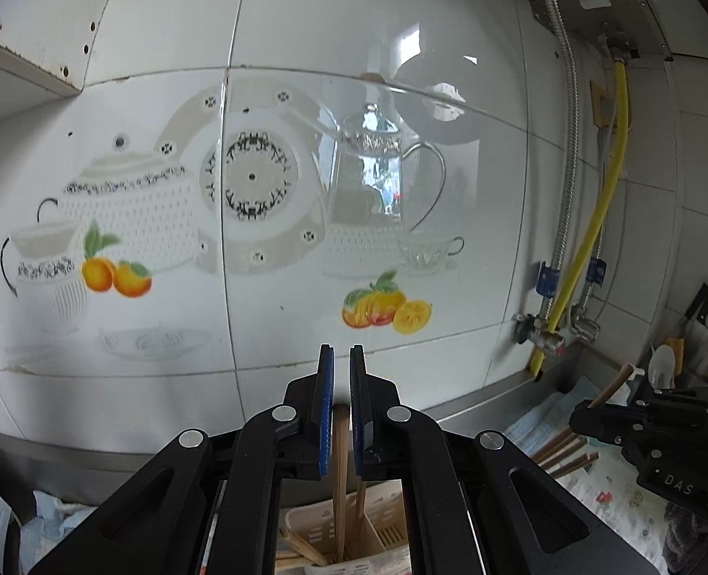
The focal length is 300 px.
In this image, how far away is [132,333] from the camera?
0.199 metres

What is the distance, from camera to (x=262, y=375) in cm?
25.8

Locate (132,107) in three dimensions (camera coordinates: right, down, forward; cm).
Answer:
(-15.9, -12.9, 14.4)

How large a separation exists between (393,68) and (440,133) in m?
0.075

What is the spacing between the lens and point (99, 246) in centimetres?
16.7

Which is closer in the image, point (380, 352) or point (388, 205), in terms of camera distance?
point (388, 205)

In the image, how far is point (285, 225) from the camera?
223 millimetres

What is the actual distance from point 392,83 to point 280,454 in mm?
266

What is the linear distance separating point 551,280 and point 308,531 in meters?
0.399

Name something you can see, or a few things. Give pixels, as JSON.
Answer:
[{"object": "bamboo chopstick", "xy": [339, 480]}, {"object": "utensil holder", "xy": [339, 556]}]

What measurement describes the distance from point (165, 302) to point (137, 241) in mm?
54

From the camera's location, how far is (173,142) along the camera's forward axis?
0.552ft

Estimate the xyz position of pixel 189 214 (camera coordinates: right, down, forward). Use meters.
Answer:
(-0.119, -0.052, 0.191)

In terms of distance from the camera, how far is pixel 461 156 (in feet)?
0.860

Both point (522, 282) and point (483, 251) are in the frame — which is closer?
point (483, 251)

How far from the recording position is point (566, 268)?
0.399 meters

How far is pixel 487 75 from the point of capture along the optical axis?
243 mm

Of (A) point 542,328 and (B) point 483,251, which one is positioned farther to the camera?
(A) point 542,328
